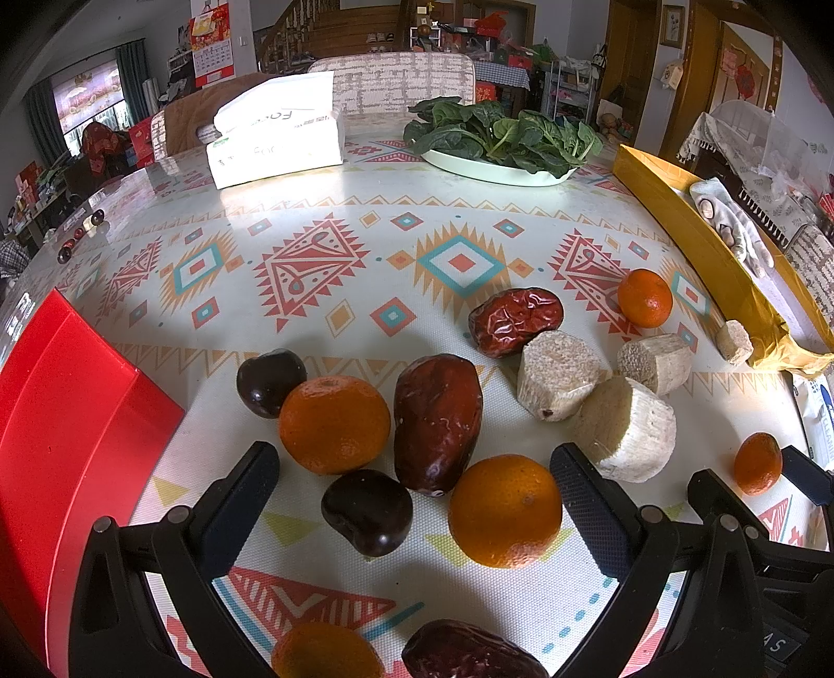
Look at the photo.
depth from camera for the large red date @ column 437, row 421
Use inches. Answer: 3.7 inches
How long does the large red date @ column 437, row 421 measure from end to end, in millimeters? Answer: 46 millimeters
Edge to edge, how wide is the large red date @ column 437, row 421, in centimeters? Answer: 2.8 centimeters
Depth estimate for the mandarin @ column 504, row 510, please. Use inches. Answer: 3.0 inches
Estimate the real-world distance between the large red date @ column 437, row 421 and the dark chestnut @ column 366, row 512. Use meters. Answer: 0.034 meters
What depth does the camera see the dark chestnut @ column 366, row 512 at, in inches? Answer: 3.2 inches
